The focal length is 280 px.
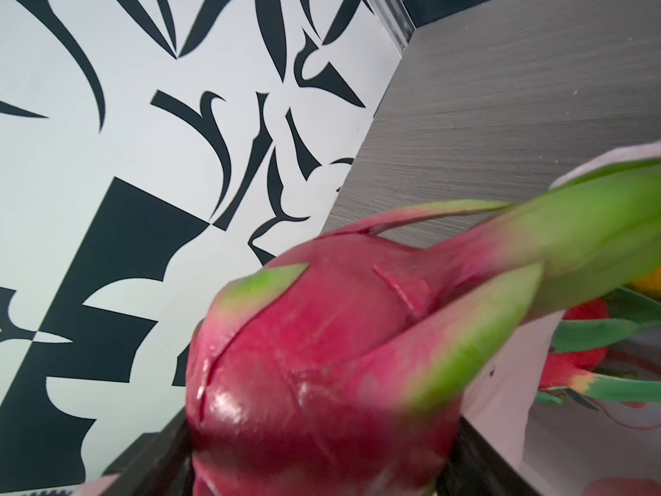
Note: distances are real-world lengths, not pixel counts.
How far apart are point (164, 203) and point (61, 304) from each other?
0.174 meters

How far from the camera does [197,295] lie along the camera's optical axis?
0.448 metres

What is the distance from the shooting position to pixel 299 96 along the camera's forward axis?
18.18 inches

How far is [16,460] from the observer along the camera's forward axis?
361 mm

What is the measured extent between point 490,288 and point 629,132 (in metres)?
0.304

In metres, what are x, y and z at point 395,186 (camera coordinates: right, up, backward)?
(0.094, 0.085, -0.415)

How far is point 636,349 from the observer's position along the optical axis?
19.3 centimetres

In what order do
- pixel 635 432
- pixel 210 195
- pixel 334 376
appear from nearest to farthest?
pixel 334 376
pixel 635 432
pixel 210 195

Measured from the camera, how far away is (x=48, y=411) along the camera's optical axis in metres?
0.368

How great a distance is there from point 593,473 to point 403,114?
43.5cm

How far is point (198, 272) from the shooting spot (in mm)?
439

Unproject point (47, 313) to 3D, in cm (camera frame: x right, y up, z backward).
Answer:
(-36.0, -7.7, -33.8)

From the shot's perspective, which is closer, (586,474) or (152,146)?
(586,474)

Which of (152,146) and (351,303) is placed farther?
(152,146)

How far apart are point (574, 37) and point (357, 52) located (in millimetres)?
309

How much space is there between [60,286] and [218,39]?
36.4cm

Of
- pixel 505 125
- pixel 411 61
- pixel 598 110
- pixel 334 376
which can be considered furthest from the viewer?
pixel 411 61

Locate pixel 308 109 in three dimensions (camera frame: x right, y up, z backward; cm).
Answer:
(-3.9, 22.1, -47.6)

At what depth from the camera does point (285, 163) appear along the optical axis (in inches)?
18.80

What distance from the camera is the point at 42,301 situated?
13.07 inches

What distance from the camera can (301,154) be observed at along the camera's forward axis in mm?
491

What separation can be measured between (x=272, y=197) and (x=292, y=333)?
43.5 centimetres

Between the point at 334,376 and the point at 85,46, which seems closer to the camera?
the point at 334,376
